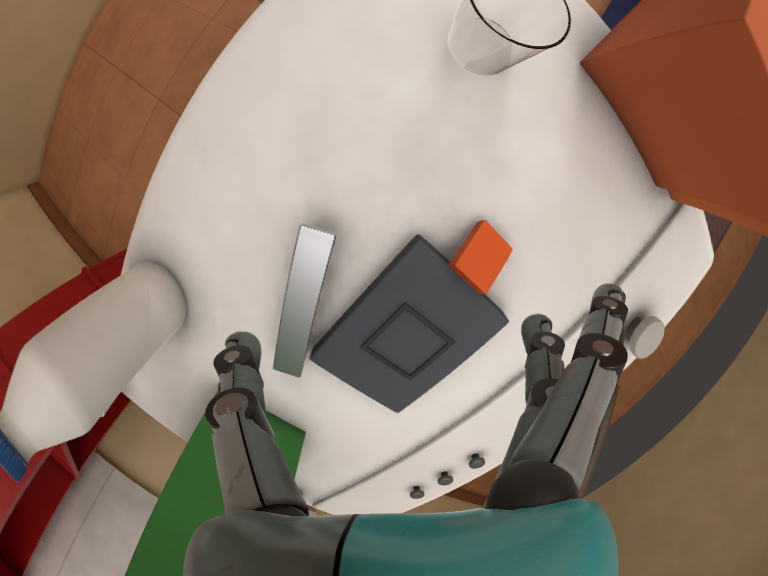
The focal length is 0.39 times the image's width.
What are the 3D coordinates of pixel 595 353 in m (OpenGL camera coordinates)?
(0.051, -0.016, -0.058)

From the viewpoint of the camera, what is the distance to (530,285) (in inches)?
10.66

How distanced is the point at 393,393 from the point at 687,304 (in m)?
2.22

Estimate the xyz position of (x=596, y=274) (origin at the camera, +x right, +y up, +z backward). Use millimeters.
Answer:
(228, 14, -264)

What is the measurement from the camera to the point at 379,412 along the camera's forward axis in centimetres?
34.3

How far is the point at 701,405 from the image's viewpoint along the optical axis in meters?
1.70

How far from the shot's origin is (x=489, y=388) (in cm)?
32.7

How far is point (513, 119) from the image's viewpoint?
0.21 m

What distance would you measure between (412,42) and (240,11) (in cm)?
120.8

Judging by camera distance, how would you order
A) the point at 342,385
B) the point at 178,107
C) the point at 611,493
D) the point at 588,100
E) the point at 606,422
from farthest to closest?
the point at 611,493 → the point at 178,107 → the point at 342,385 → the point at 588,100 → the point at 606,422

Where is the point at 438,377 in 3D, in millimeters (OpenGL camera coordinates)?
(55, -91, -290)

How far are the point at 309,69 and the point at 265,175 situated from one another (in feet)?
0.32

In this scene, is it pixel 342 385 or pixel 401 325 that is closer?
pixel 401 325

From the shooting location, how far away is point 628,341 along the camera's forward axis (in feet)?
0.94

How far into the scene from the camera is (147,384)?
347 millimetres

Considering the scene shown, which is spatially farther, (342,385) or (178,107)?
(178,107)

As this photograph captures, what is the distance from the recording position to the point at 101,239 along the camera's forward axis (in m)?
1.11

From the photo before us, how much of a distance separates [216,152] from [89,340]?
194 mm

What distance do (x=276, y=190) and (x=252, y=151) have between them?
4.2 centimetres

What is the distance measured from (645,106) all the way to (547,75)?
9.3 centimetres

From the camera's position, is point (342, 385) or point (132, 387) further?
point (132, 387)

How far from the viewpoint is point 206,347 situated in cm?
30.9

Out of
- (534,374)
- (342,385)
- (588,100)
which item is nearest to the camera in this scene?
(534,374)
